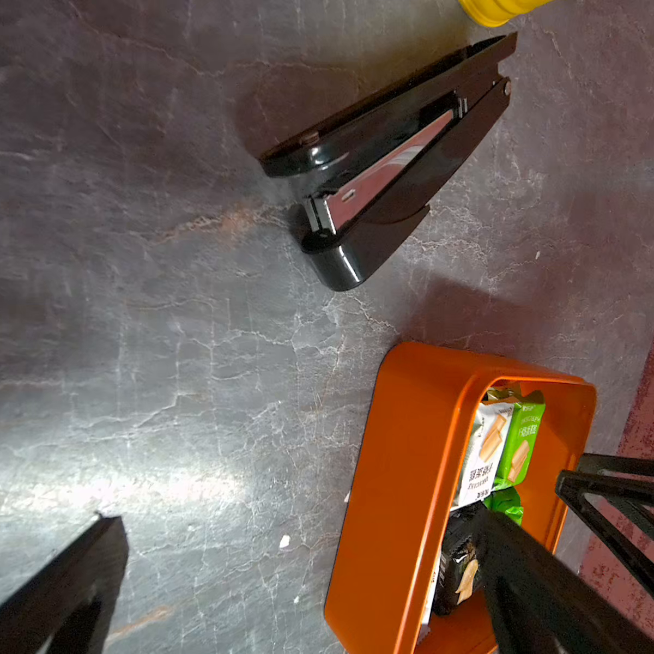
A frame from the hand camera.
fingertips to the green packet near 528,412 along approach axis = 16 centimeters
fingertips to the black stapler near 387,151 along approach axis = 11 centimeters
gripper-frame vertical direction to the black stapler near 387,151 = up
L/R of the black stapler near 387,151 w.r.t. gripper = right
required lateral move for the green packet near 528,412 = right
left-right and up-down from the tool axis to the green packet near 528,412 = right by 17 centimeters, then down by 9 centimeters
